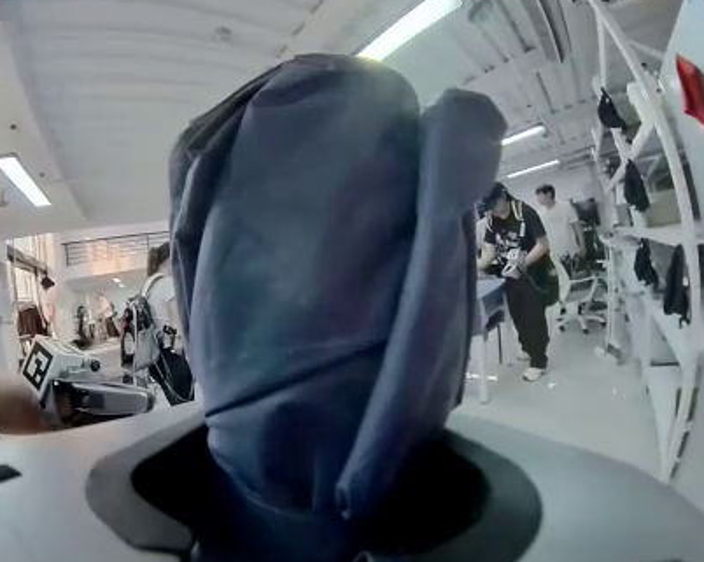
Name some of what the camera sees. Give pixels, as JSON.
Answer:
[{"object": "folded dark blue umbrella", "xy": [319, 368]}]

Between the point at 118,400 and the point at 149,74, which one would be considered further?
the point at 149,74

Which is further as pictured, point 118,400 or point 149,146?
point 149,146

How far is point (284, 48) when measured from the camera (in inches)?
64.52

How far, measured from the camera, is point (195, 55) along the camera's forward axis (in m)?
1.398

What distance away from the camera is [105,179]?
2.448 meters

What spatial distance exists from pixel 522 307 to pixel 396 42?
2142mm

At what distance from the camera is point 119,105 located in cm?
151.5

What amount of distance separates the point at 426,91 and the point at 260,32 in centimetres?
207.1

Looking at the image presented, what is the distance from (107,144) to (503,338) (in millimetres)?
4559

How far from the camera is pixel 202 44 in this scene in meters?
1.328

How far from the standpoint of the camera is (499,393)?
1.915 m

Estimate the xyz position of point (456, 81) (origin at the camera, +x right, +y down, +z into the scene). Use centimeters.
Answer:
(126.9, -225.6, 257.7)

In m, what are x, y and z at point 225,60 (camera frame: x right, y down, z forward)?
(-0.945, -1.768, 1.572)

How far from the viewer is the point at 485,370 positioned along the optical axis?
181.8 centimetres

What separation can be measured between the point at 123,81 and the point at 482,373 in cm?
353.8

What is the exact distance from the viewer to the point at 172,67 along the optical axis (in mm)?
1413
